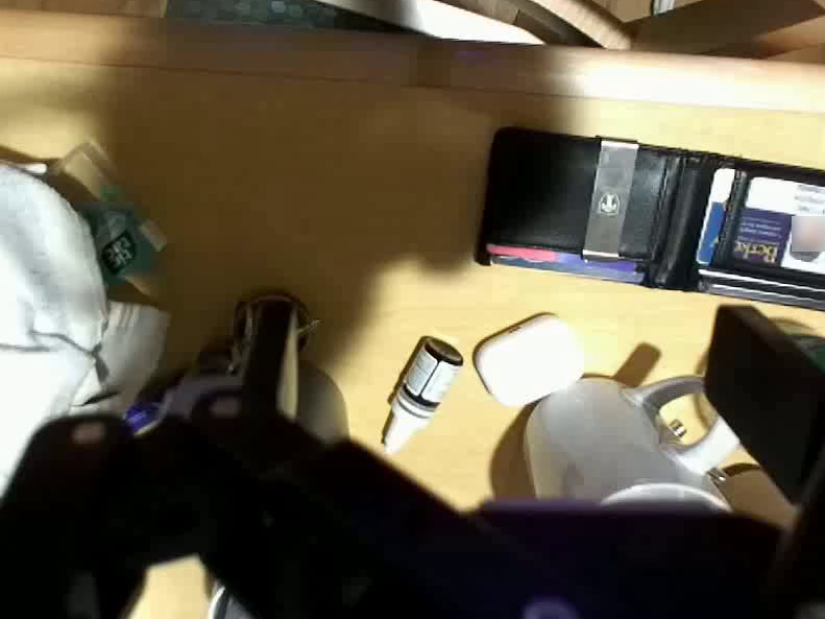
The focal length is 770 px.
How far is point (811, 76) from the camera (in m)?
0.423
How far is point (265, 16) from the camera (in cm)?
73.3
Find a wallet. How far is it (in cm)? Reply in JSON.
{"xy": [616, 210], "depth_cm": 43.1}
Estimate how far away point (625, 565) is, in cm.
8.6
